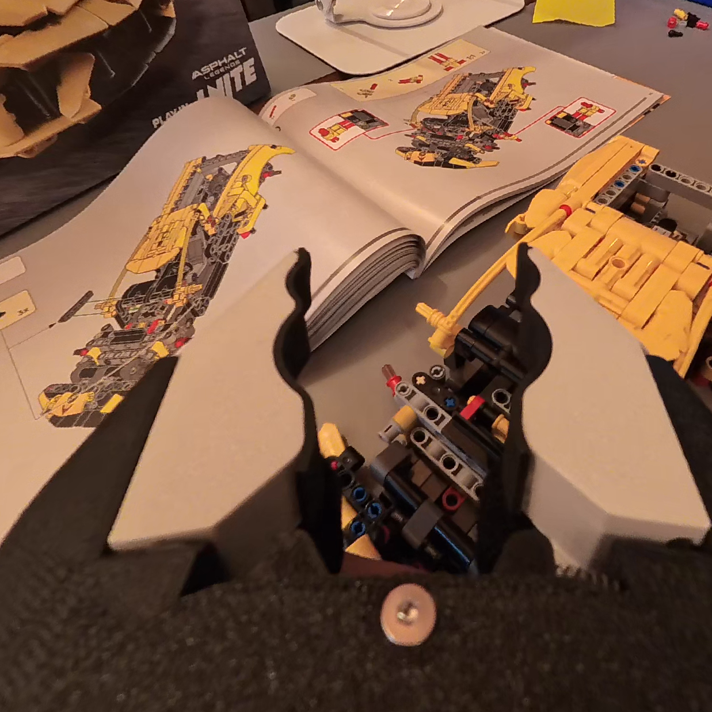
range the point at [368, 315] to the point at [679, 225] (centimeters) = 19
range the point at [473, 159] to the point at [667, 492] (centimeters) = 27
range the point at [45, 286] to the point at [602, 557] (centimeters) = 32
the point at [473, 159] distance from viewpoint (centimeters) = 28
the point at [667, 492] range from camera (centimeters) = 6
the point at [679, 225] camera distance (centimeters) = 24
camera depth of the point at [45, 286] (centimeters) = 30
